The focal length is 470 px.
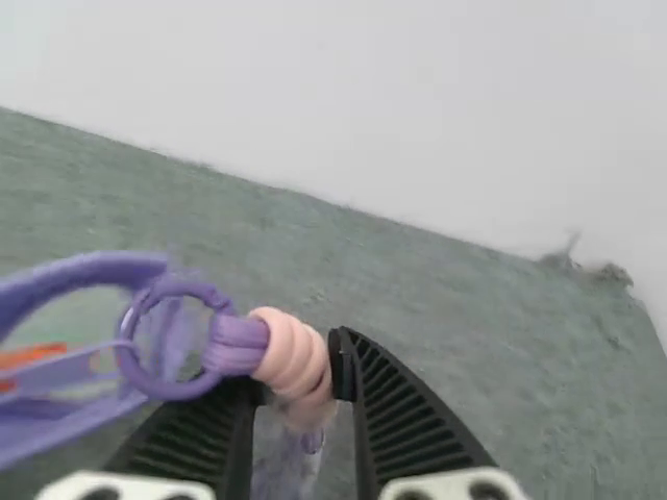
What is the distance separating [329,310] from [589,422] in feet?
0.762

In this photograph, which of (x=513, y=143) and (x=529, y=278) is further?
(x=529, y=278)

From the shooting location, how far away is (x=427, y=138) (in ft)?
1.395

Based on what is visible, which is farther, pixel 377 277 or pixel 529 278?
pixel 529 278

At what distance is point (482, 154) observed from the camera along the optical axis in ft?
1.451

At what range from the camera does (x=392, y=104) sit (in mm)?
399

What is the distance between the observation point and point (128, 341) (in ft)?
0.309

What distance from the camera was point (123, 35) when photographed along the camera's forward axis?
0.345m

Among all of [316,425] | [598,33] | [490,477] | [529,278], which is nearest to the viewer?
[490,477]

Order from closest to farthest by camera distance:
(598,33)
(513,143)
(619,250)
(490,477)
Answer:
(490,477), (598,33), (513,143), (619,250)

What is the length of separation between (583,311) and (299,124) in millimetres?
340

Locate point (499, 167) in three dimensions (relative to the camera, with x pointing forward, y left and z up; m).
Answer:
(0.455, -0.151, 0.081)

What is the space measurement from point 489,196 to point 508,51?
150 mm

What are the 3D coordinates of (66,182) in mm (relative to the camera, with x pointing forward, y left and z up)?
(347, 204, 50)

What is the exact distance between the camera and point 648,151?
1.483 feet

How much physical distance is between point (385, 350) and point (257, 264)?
0.862 feet

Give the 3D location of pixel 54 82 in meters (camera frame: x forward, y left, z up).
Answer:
(0.367, 0.225, 0.131)

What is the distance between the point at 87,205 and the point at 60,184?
26mm

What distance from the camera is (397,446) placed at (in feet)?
0.277

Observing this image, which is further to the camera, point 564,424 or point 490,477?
point 564,424

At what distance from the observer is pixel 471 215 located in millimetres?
495

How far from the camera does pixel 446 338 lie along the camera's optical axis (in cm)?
38.8

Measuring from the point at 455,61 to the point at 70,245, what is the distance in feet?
1.030
